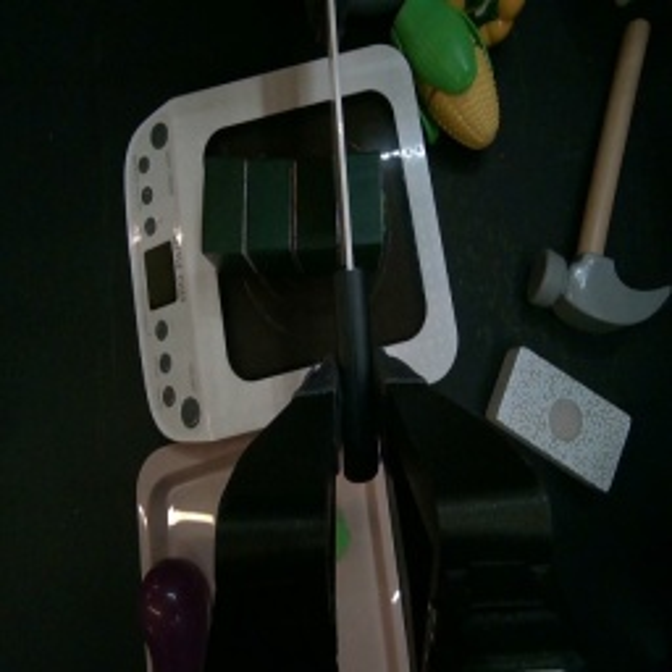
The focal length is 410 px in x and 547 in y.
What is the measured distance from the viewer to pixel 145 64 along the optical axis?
0.306m

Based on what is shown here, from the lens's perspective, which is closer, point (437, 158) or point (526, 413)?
point (526, 413)

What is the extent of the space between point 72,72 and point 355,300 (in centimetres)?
30.6

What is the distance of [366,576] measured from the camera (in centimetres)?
26.4

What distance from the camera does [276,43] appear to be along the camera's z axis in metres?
0.304

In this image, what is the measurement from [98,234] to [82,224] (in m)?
0.014

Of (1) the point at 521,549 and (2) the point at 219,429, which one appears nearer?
(1) the point at 521,549

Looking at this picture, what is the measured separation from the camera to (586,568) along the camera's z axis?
10.24 inches

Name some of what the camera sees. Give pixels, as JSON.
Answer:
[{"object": "knife", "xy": [350, 316]}]

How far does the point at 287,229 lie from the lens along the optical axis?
221 millimetres

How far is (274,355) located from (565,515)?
202 mm

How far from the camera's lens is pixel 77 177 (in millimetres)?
300

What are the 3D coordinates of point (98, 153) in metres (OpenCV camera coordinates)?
(-0.175, -0.101, 0.301)

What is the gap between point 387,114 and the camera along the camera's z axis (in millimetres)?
263

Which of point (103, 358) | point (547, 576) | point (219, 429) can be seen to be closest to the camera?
point (547, 576)

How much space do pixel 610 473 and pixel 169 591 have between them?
0.266m

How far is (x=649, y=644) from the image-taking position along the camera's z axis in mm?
254

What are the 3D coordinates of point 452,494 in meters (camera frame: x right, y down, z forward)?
(0.021, 0.021, 0.074)
